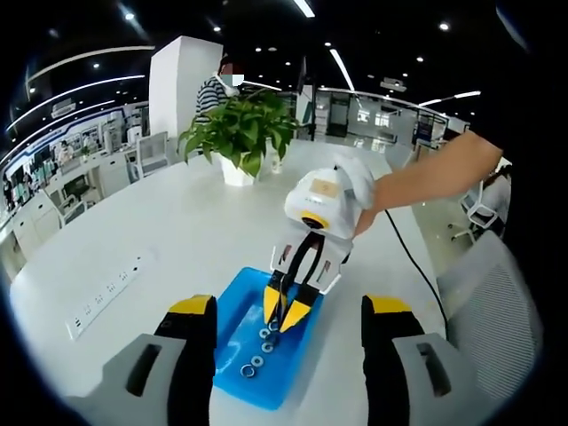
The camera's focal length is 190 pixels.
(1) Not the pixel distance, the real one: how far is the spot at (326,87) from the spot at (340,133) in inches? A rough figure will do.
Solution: about 65 in
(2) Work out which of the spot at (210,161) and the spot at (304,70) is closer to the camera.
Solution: the spot at (210,161)
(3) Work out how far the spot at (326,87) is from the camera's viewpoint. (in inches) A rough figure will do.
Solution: about 195 in
